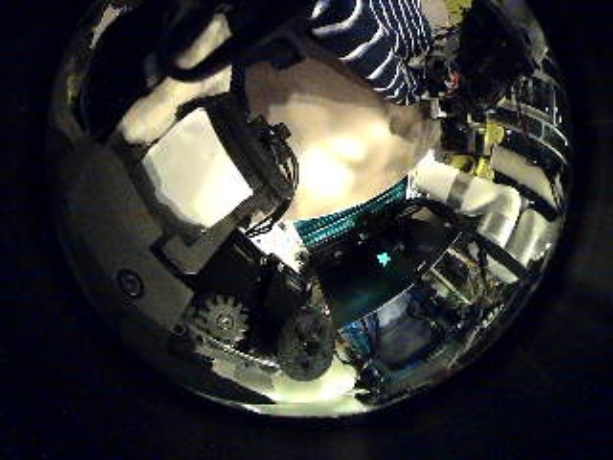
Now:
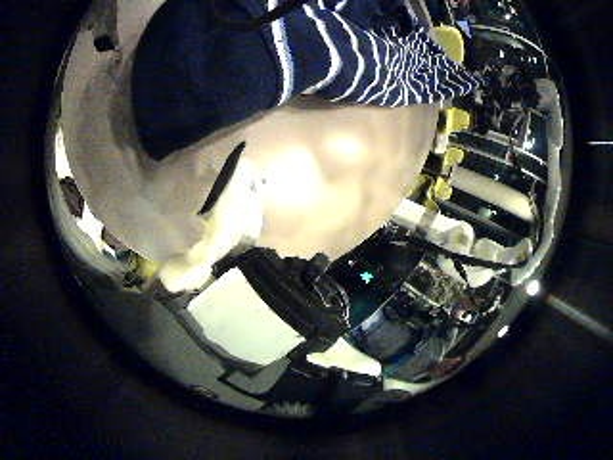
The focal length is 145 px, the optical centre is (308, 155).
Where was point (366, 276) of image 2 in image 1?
[384, 259]
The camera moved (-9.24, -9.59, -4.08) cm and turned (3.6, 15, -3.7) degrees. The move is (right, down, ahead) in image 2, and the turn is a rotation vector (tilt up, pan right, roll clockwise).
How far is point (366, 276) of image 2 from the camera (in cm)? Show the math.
Same point in image 1: (384, 259)
Lens distortion: too large to triangulate
Depth by eye ~ 35.3 cm
